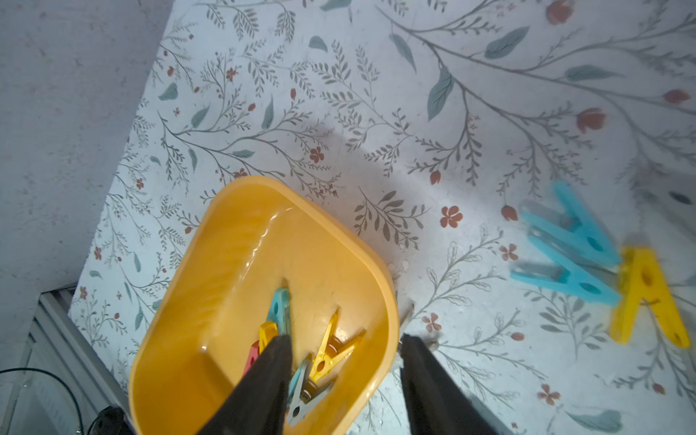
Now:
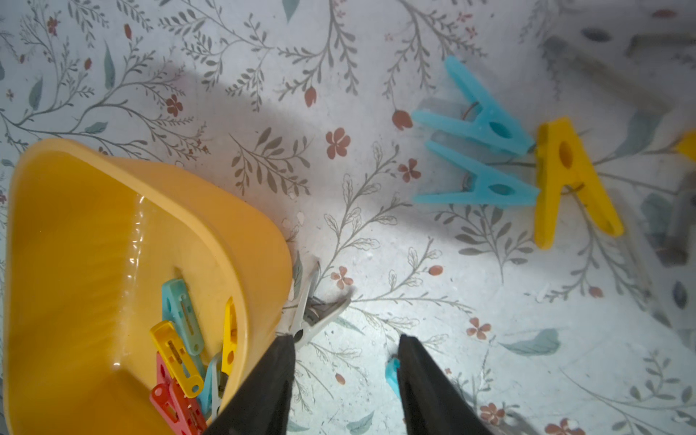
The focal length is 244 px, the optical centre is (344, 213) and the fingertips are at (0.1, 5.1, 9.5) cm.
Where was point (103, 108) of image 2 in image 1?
[254, 141]
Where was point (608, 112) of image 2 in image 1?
[683, 249]
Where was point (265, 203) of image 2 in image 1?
[376, 246]
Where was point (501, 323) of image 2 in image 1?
[570, 395]
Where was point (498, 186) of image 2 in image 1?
[587, 284]
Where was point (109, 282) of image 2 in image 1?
[225, 277]
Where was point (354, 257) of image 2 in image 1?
[446, 308]
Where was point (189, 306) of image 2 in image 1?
[288, 313]
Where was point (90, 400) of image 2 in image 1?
[182, 372]
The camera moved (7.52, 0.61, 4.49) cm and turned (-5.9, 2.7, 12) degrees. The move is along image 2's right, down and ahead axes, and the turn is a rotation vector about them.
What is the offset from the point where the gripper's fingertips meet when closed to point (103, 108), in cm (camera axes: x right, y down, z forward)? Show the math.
In image 1: (254, 141)
Lens distortion: small
With the camera's turn undone = (254, 141) rotated by (5.9, -2.7, -12) degrees = (221, 134)
Shift in x = 221 − 103 = 118 px
Pixels from centre = 221 − 344 = -123 px
Depth = (focal length × move right − pixels from centre × move ahead) / shift = (244 × 7.52 − (-123) × 4.49) / 118 = (1834.88 − (-552.27)) / 118 = 2387.15 / 118 = 20.2 cm
Right of the camera ≈ -20.1 cm
Down from the camera ≈ -8.2 cm
From the fingertips = (right, down, depth) − fingertips = (-20.1, -8.2, 20.2) − (0.1, 5.1, 9.5) = (-20.2, -13.3, 10.7) cm
Is that point where the fingertips would close? no
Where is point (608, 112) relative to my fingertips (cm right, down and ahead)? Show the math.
In image 1: (683, 249)
Lens distortion: small, but non-square pixels can throw off triangulation
Depth ≈ 11.2 cm
Right of the camera ≈ 12.2 cm
Down from the camera ≈ -4.4 cm
From the fingertips = (right, down, depth) − fingertips = (12.2, -4.4, 11.2) − (0.1, 5.1, 9.5) = (12.1, -9.5, 1.7) cm
Is that point where the fingertips would close? no
